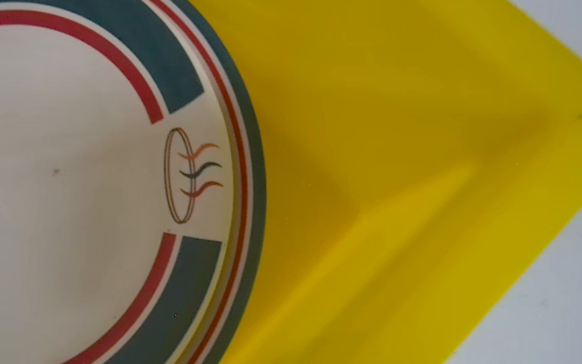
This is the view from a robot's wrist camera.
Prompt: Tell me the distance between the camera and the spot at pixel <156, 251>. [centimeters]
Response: Maybe 13.6 cm.

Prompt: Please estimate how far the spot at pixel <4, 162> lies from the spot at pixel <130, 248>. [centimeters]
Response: Close to 5.6 cm.

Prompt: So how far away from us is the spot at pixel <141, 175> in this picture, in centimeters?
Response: Maybe 14.5 cm.

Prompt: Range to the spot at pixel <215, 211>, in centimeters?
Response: The spot at pixel <215, 211> sits about 13.8 cm away.

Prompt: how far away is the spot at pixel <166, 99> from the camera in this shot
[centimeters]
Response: I'd estimate 14.9 cm.

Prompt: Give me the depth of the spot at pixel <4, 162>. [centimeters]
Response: The camera is 13.7 cm from the spot at pixel <4, 162>.

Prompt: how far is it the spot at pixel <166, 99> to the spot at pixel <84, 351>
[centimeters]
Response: Roughly 8.6 cm in a straight line.

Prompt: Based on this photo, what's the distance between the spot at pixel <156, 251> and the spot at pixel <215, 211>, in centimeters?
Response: Around 2.3 cm.

